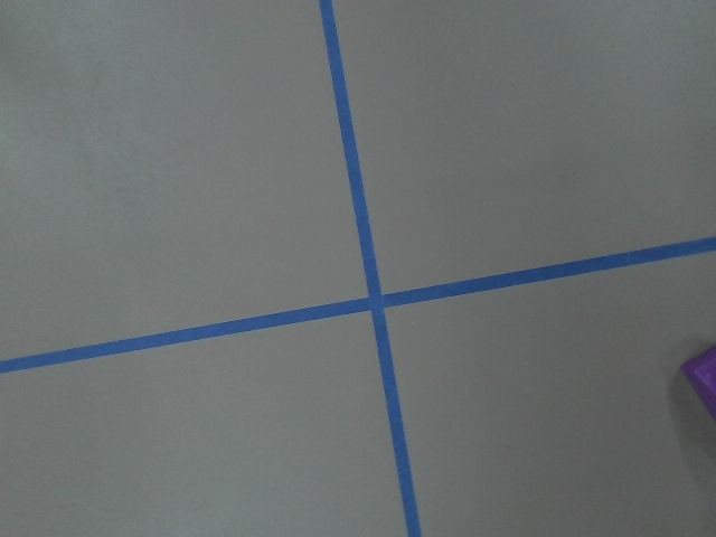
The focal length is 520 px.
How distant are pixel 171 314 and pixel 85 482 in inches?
5.87

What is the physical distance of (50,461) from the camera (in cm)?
41.1

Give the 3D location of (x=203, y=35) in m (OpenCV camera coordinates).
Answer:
(-0.123, -0.187, 0.412)

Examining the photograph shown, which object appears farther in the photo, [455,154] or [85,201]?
[85,201]

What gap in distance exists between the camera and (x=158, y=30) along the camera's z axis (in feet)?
1.36

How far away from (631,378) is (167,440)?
349 mm

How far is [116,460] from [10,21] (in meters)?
0.37

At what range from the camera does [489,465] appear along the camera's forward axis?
0.38 m

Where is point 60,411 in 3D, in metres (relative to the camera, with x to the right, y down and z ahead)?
(-0.236, 0.111, 0.412)

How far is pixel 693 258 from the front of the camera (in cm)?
37.2

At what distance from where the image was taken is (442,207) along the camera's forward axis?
39.0 centimetres

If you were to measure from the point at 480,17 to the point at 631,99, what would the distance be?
127 millimetres

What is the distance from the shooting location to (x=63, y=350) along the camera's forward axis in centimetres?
41.4

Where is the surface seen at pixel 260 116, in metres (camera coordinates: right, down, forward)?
(-0.077, -0.121, 0.405)

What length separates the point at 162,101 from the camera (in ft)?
1.35

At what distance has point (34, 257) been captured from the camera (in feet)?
1.37

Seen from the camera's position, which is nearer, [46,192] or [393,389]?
[393,389]

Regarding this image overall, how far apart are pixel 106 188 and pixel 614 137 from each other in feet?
1.28

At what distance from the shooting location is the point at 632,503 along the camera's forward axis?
1.212 ft

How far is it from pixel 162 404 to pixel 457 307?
0.782 ft

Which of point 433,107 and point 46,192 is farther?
point 46,192
